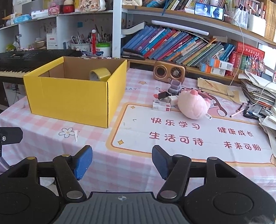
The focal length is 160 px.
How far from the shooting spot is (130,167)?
0.995 feet

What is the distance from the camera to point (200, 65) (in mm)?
795

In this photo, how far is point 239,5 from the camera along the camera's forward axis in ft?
1.737

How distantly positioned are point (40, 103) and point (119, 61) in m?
0.273

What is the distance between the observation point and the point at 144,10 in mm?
676

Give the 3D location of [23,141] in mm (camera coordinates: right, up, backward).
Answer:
(-319, -86, -359)

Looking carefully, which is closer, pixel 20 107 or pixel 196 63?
pixel 20 107

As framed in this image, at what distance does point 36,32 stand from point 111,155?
1.297 metres

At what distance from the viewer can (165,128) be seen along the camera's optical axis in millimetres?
395

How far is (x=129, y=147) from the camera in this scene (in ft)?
1.074

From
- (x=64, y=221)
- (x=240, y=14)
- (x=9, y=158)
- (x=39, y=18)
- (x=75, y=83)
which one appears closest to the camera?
(x=64, y=221)

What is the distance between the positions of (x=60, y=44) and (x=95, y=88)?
805mm

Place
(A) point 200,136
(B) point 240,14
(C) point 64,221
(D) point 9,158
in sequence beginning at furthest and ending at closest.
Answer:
(B) point 240,14 → (D) point 9,158 → (A) point 200,136 → (C) point 64,221

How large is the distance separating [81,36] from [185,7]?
2.265ft

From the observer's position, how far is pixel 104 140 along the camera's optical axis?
0.337 metres

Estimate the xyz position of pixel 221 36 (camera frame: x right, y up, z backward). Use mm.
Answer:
(497, 430, -761)

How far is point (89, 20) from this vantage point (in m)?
0.966

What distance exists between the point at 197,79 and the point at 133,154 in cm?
63.5

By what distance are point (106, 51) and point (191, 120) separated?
2.131ft

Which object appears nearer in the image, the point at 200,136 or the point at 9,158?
the point at 200,136

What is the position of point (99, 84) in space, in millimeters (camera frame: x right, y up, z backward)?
(-77, 54, -313)

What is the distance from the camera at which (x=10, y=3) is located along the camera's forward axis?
0.905 metres

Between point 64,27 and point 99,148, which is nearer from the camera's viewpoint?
point 99,148
